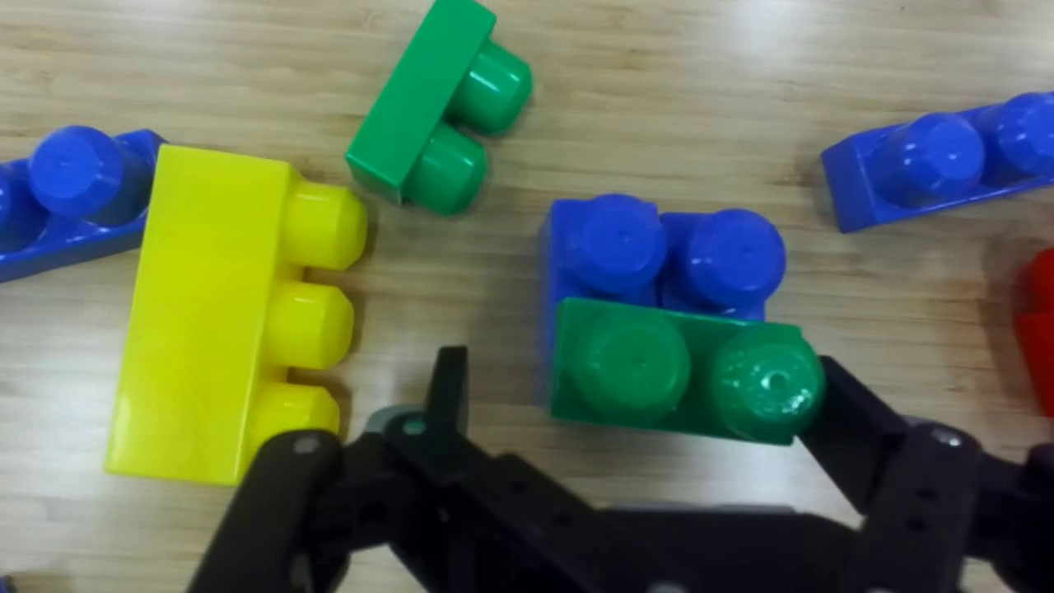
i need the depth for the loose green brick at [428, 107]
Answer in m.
It's roughly 0.180 m from the lens.
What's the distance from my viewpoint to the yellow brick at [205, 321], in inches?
The depth is 6.8 in.
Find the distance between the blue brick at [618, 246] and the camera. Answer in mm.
Roughly 152 mm.
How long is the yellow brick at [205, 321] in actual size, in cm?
It's about 9.4 cm long.
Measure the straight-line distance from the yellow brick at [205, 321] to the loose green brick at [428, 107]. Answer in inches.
Around 3.5 in, point to point.
